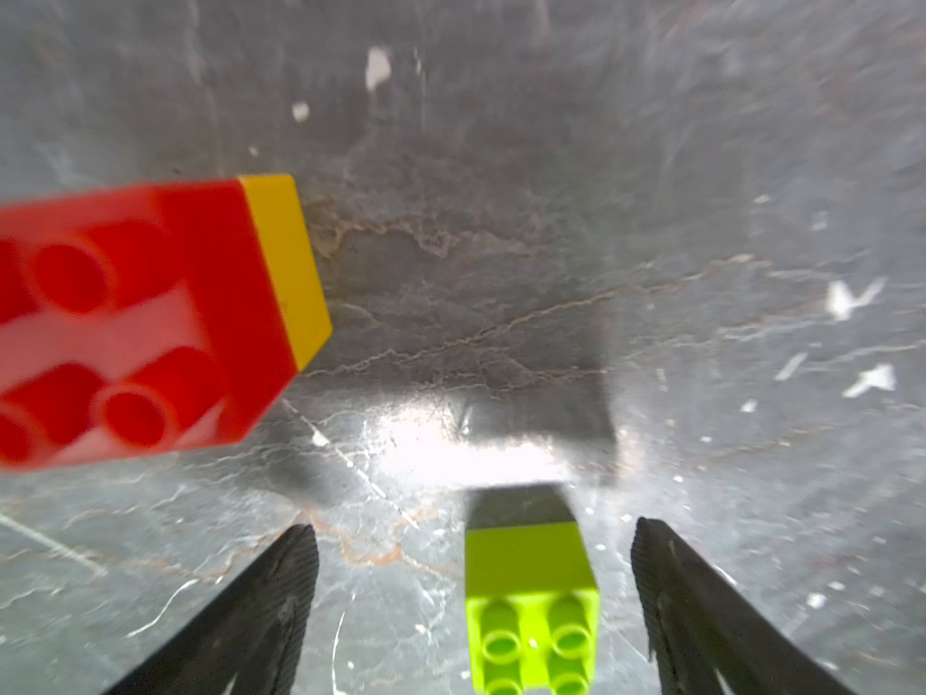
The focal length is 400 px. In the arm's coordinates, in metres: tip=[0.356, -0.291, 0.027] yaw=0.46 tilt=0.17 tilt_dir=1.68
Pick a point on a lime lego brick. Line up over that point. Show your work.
Lime lego brick: pixel (529, 600)
Going straight down, the gripper lands at: (474, 513)
Error right in the picture ≈ 0.012 m
Error up in the picture ≈ -0.008 m
Picture right, in the arm's axes = (cos(yaw), sin(yaw)) = (cos(0.46), sin(0.46)) = (0.896, 0.444)
Picture up, in the arm's axes = (-sin(yaw), cos(yaw)) = (-0.444, 0.896)
Move = error right · picture right + error up · picture up = 0.012 · (0.896, 0.444) + (-0.008) · (-0.444, 0.896) = (0.014, -0.002) m
New position = tip + move = (0.356, -0.291) + (0.014, -0.002) = (0.370, -0.293) m
Length of the move = √(0.014² + (-0.002)²) = 0.014 m
Already lined up (within 0.02 m)? 0.014 < 0.02, so yes
